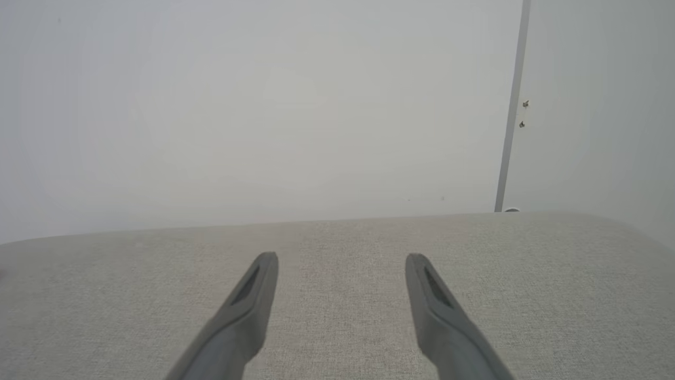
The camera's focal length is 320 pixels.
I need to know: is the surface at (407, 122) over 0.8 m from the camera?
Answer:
Nope.
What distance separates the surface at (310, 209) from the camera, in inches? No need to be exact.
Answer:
I'd say 26 in.
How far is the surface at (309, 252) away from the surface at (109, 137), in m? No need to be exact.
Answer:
I get 0.49 m.
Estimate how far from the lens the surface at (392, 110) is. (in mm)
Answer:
586 mm from the camera.
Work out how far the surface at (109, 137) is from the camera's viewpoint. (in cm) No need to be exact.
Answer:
About 61 cm.
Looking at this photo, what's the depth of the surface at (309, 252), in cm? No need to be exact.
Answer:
38 cm, roughly.
